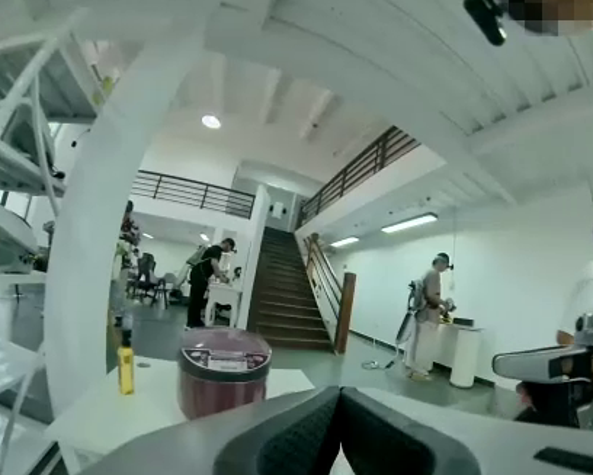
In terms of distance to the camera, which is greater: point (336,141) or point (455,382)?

Point (336,141).

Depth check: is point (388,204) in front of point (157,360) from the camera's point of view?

No.

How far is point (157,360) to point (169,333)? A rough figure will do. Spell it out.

Two hundred forty-five centimetres.

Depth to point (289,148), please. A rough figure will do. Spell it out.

Seven hundred eighty-three centimetres.

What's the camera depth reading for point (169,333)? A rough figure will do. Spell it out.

Two hundred seventy-eight centimetres.

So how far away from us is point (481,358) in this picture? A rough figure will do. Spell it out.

One hundred eighty-seven centimetres.

